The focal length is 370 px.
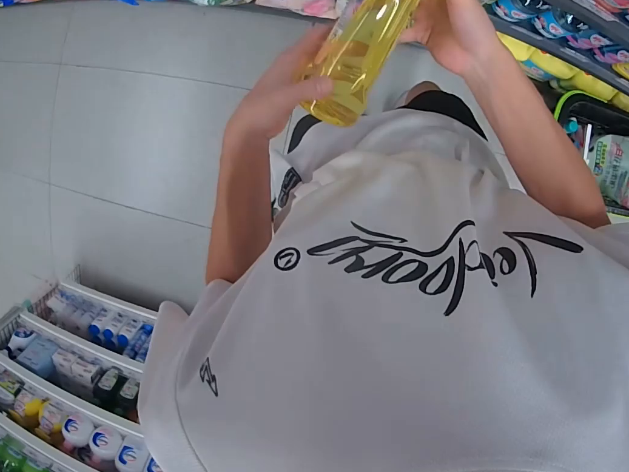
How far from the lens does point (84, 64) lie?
4.630 ft

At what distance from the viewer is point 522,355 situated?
16.2 centimetres

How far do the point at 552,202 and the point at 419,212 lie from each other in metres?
0.180

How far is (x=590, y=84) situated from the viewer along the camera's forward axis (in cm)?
94.6

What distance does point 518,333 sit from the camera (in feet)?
0.569

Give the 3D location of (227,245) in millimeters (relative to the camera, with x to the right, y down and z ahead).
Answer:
(-101, 12, 423)

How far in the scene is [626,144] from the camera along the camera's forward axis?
3.265ft

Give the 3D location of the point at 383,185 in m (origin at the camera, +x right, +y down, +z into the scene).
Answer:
(0.062, -0.046, 0.332)

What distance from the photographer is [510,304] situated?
193 millimetres

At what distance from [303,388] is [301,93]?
228 millimetres

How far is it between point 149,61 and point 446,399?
5.634 ft

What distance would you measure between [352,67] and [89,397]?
5.023 ft

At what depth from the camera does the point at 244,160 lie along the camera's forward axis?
382 mm

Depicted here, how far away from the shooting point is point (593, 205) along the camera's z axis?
1.065 feet

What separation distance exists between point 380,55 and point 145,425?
0.343m

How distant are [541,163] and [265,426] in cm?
34.8

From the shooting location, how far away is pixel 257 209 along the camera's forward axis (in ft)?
1.393

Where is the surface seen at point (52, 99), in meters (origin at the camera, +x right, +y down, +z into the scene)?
(-1.354, -0.652, 1.454)
